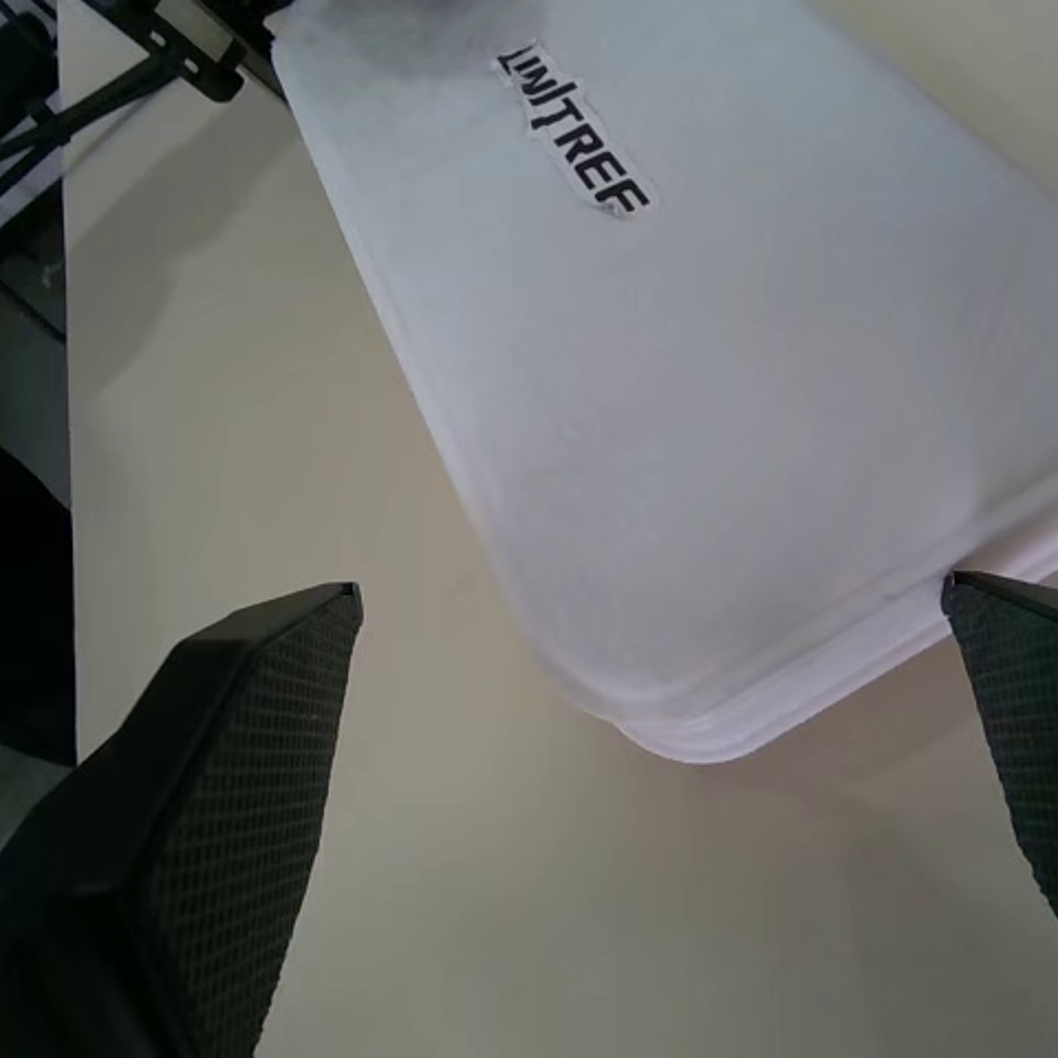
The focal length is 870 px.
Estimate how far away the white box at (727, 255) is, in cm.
12.0
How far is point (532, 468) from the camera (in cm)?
11.3
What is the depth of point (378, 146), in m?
0.161
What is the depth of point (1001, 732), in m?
0.089
